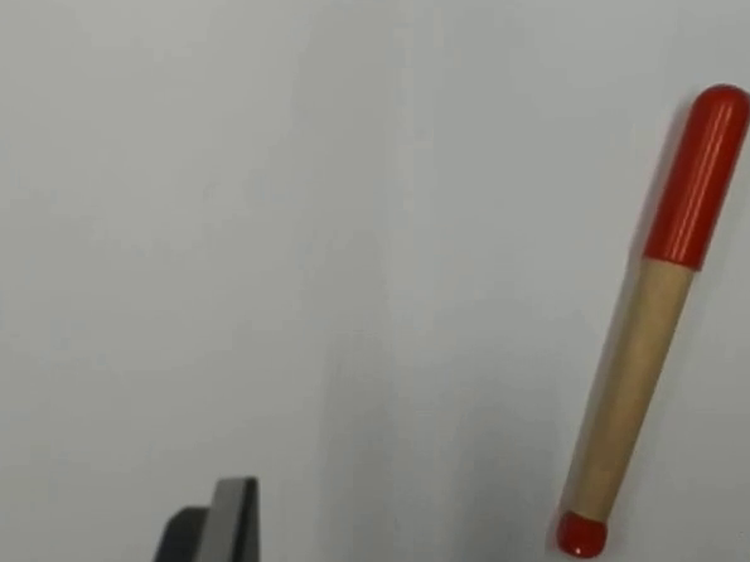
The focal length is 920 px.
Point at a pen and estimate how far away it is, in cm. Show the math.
Position in the image: (643, 337)
Opposite edges: (568, 553), (724, 87)
Apparent size = √((724 - 568)² + (553 - 87)²) = 491 px
Real size ≈ 13.2 cm
Depth = focal length · real size / apparent size = 920 · 13.2 / 491 = 24.7 cm
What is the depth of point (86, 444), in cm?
27.8
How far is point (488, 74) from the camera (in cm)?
26.2
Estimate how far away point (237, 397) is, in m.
0.274
